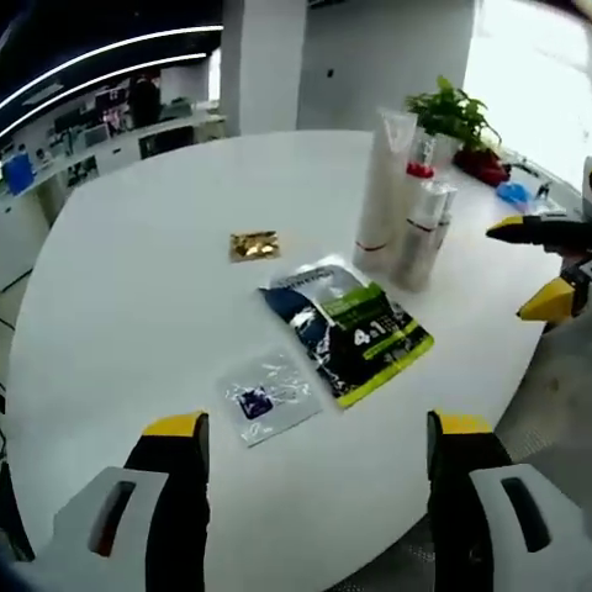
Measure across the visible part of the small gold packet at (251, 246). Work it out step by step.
True span: about 6.5 cm
Edge pixels: (229, 248), (278, 244)
Apparent span = sqrt((278 - 229)^2 + (248 - 244)^2) = 49 px
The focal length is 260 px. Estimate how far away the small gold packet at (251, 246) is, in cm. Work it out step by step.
Depth = focal length * true span / apparent span = 260 * 6.5 / 49 = 34.5 cm
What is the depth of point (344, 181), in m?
0.52
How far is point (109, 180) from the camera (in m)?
0.59
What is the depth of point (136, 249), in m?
0.32
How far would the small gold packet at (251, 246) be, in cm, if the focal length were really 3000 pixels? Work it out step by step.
Depth = focal length * true span / apparent span = 3000 * 6.5 / 49 = 398.0 cm
